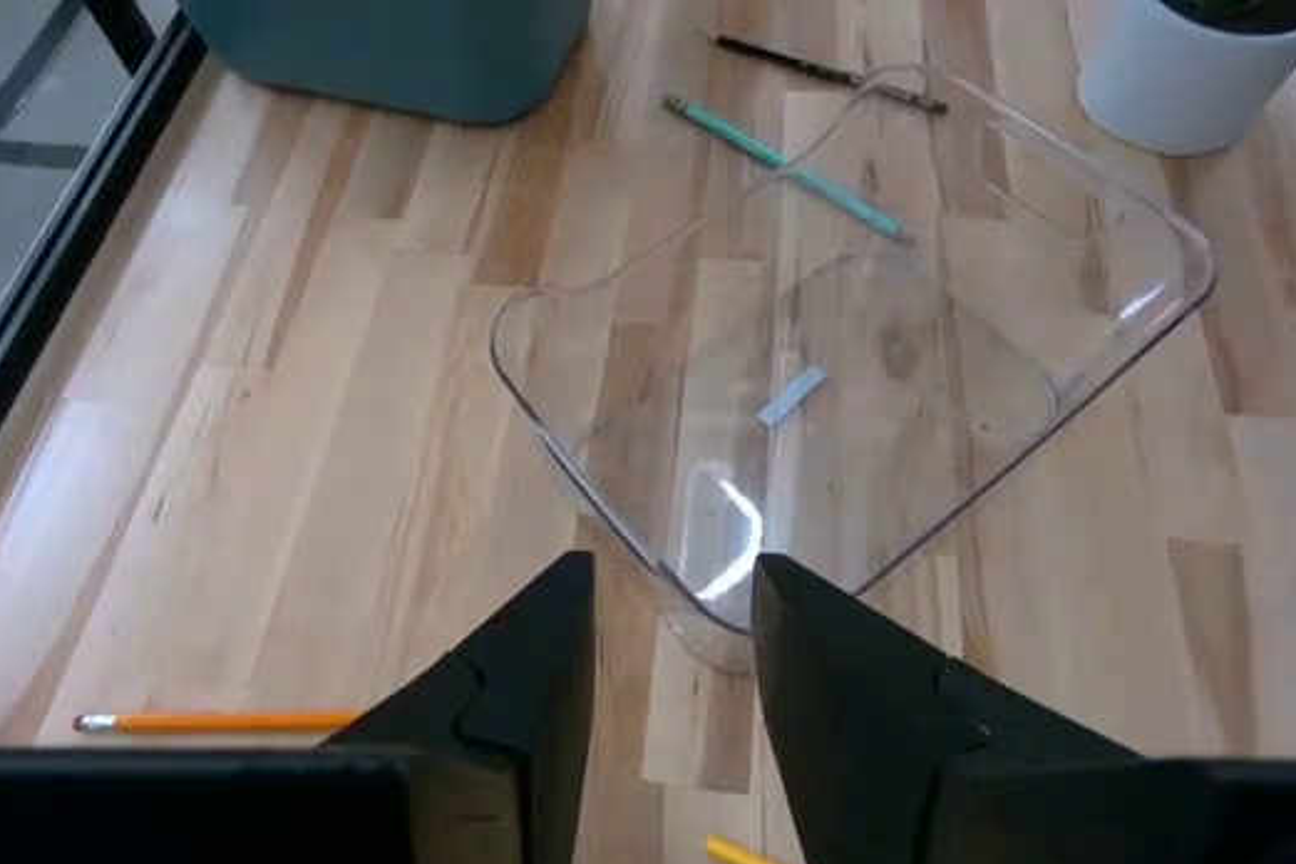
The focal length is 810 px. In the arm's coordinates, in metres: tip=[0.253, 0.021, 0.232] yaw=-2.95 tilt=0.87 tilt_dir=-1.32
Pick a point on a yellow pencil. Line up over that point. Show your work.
Yellow pencil: at (738, 857)
Where the gripper would land: (683, 804)
Offset right in the image ≈ 0.022 m
Offset up in the image ≈ -0.019 m
Image right, in the arm's axes = (cos(yaw), sin(yaw)) = (cos(-2.95), sin(-2.95)) = (-0.982, -0.190)
Image up, in the arm's axes = (-sin(yaw), cos(yaw)) = (0.190, -0.982)
Move = offset right * image right + offset up * image up = 0.022 * (-0.982, -0.190) + (-0.019) * (0.190, -0.982) = (-0.025, 0.014) m
Target = tip + move = (0.253, 0.021) + (-0.025, 0.014) = (0.228, 0.035) m
Length of the move = sqrt((-0.025)^2 + 0.014^2) = 0.029 m
Lined up before moving (within 0.02 m)? 0.029 >= 0.02, so no
